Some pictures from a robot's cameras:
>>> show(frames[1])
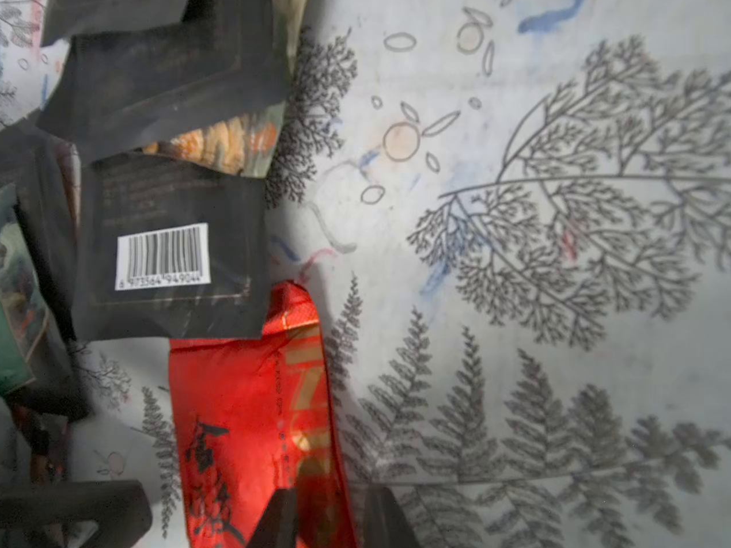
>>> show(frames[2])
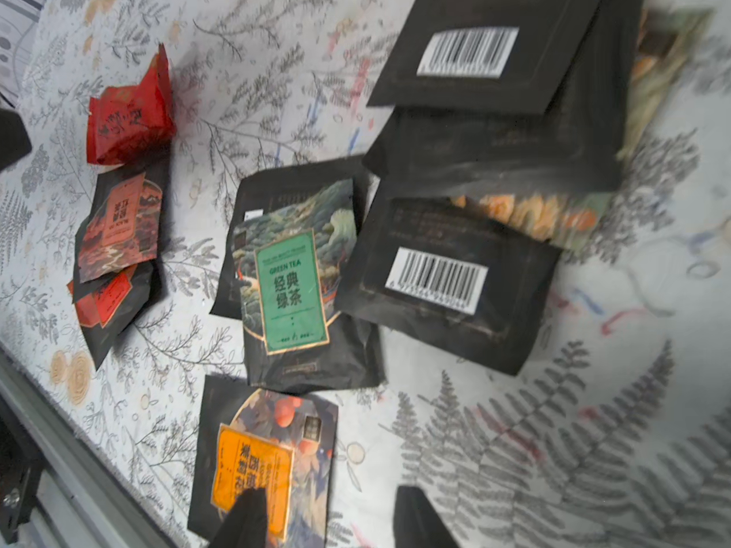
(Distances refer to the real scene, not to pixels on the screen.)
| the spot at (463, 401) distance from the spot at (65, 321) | 13.5 inches |
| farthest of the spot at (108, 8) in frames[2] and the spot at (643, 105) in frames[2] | the spot at (108, 8) in frames[2] |
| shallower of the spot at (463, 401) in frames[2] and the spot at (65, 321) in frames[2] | the spot at (463, 401) in frames[2] |
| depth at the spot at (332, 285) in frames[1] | 4.2 inches |
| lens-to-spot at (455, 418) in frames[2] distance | 5.8 inches |
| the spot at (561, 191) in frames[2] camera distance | 5.2 inches |
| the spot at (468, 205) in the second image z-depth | 5.8 inches |
